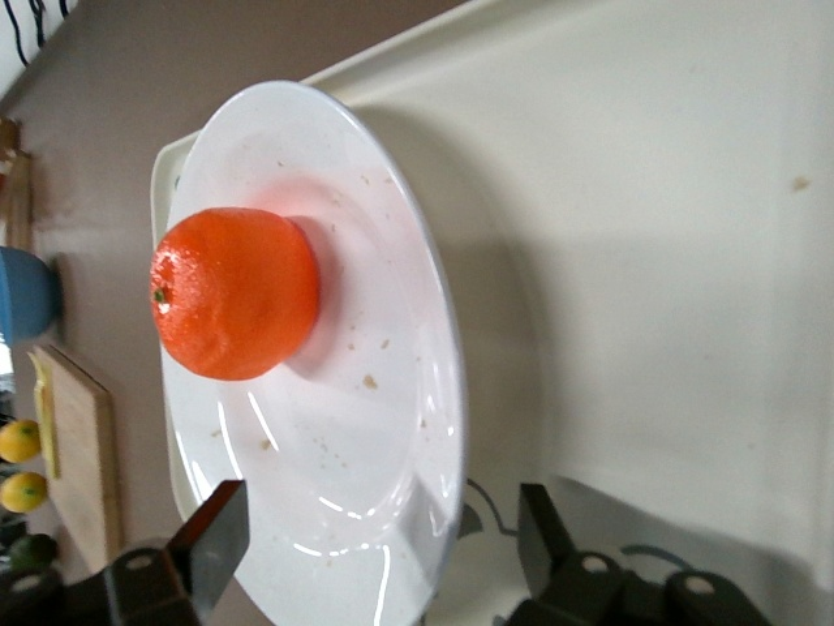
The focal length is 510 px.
Query: From the fingertips, how far forward (along the gripper axis) is the plate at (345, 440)?
Result: around 48 mm
Query: does the gripper's pointing line pass within 40 mm of the plate
Result: yes
Query: Determine the displacement, expressed in the gripper frame, that brings the fingertips to the orange at (232, 270).
Result: left: 58 mm, up: 73 mm, forward: 31 mm
